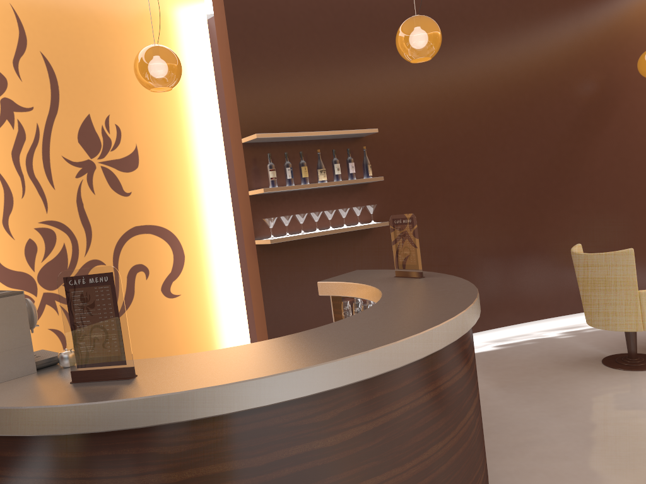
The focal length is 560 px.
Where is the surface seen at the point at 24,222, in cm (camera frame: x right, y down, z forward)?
(-225, -15, 423)

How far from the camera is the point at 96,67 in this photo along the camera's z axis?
15.3 ft

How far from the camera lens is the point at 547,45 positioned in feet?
19.7

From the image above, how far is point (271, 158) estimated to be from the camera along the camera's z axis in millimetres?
4890

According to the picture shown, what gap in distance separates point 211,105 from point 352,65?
1413 millimetres

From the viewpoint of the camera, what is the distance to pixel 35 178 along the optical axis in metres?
4.30

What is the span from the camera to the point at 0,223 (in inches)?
162

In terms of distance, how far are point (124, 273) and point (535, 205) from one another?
13.9ft

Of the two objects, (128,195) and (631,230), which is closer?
(128,195)

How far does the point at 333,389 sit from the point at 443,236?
13.3 ft

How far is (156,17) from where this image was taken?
5054 mm

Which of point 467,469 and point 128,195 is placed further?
point 128,195

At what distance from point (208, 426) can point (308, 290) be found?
324 cm

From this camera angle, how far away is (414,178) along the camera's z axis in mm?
5630

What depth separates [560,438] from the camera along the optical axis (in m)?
3.52

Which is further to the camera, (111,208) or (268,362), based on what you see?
(111,208)

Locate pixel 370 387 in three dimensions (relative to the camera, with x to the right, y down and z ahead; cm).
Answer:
(18, 54, 206)

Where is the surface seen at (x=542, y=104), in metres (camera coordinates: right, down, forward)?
(2.37, -1.48, 6.02)

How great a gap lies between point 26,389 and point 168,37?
394 cm

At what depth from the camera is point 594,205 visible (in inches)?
243

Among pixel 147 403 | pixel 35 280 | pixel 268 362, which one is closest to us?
pixel 147 403

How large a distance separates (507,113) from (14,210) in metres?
4.74

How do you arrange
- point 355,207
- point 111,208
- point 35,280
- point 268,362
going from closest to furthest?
point 268,362 → point 35,280 → point 111,208 → point 355,207
